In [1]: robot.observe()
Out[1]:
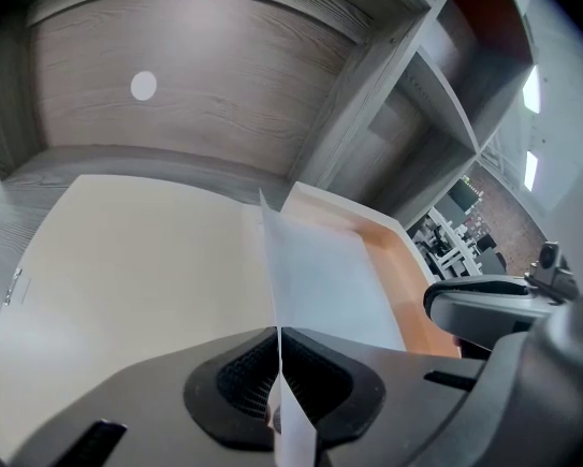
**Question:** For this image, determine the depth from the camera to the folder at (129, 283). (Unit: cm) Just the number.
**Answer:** 9.3

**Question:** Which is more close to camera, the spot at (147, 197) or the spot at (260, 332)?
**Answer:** spot at (260, 332)

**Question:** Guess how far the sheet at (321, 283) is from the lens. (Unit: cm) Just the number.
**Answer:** 18.0

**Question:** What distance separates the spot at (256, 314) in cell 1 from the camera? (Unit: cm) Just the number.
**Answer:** 13.3

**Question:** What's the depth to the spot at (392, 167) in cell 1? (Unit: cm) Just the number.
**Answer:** 36.2

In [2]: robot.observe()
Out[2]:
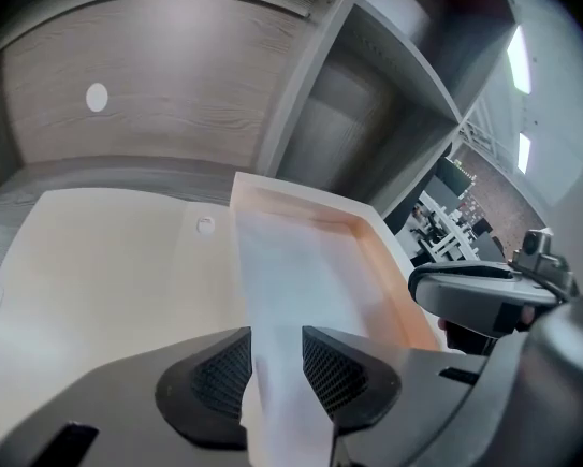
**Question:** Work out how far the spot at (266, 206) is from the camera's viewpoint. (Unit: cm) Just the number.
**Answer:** 21.9

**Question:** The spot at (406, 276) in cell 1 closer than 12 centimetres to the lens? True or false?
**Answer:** False.

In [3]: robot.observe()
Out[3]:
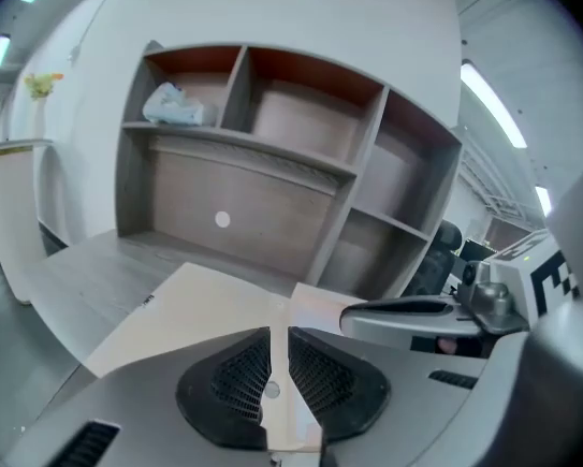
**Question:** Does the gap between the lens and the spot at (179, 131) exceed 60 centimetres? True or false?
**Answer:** False.

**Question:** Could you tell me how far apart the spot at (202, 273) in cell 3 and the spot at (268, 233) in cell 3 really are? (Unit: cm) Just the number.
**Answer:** 22.4

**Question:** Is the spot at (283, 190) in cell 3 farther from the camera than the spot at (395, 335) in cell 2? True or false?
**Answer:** True.

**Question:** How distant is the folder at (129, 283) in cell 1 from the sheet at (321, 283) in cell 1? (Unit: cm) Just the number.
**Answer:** 19.1

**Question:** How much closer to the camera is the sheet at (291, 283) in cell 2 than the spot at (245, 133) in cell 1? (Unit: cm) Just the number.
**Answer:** 8.2

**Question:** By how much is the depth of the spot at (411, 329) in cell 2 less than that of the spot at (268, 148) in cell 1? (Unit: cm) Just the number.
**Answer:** 12.4

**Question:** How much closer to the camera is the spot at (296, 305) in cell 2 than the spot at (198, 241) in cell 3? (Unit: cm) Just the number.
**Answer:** 33.8

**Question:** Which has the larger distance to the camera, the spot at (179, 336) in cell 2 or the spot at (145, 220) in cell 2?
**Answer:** spot at (145, 220) in cell 2

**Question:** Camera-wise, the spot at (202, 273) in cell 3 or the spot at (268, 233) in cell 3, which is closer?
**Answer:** spot at (202, 273) in cell 3

